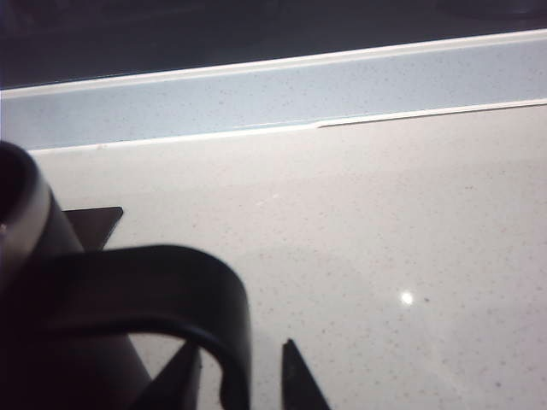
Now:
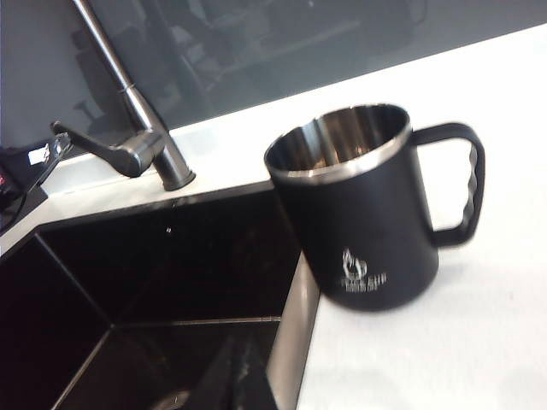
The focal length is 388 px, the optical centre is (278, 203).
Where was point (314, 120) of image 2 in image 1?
out of view
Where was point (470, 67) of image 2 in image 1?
[317, 89]
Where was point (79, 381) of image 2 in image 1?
out of view
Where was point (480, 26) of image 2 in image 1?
[334, 34]
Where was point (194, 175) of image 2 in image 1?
out of view
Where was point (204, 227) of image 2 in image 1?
out of view
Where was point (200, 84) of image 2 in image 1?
out of view
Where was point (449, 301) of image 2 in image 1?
out of view
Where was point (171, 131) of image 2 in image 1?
out of view
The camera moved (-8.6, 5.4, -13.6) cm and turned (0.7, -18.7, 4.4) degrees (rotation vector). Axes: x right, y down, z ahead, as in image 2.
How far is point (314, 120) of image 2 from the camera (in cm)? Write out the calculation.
Same point in image 1: out of view, so can't triangulate
Depth ≈ 24.2 cm
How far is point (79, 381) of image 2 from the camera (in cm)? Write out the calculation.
Same point in image 1: out of view, so can't triangulate
Depth ≈ 58.5 cm
